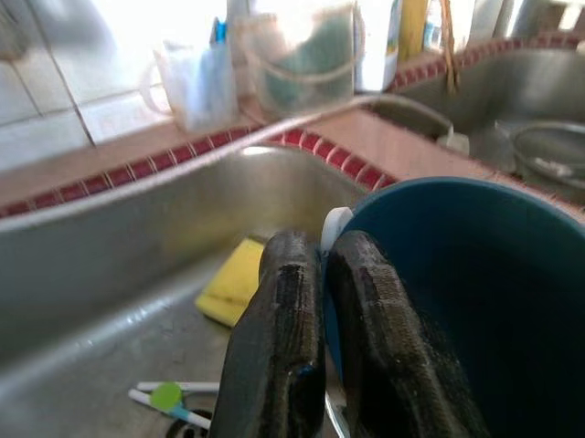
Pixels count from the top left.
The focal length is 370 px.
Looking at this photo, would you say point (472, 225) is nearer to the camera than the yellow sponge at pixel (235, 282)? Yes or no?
yes

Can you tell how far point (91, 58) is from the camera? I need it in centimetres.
32.6 cm

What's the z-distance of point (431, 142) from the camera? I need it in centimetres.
32.8 cm

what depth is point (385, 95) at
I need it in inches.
16.4 in

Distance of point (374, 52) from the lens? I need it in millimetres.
392 mm

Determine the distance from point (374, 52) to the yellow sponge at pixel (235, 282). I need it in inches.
11.2 in

